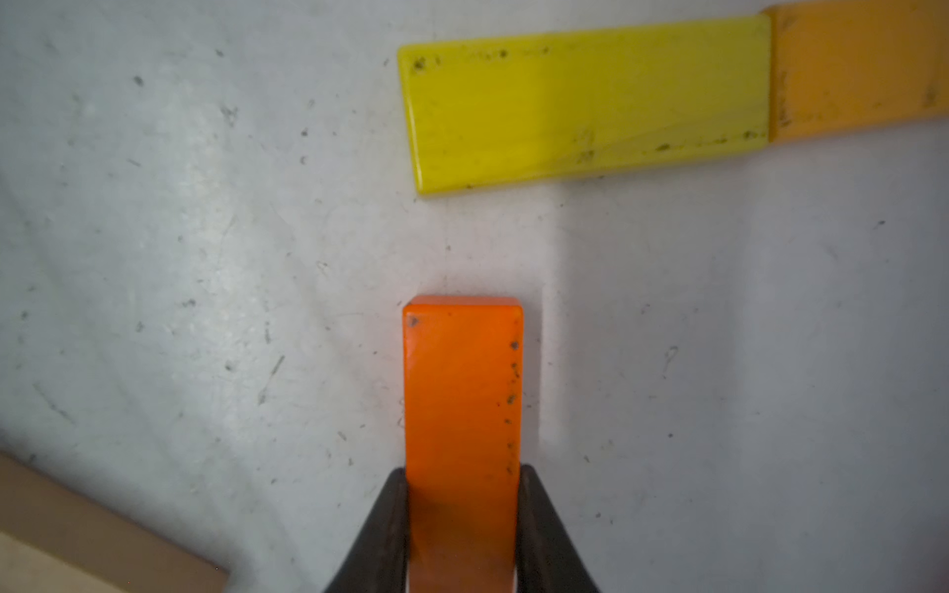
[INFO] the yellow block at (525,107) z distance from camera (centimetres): 7.4
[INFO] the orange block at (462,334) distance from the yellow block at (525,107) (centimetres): 4.9
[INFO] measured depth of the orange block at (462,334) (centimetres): 7.7
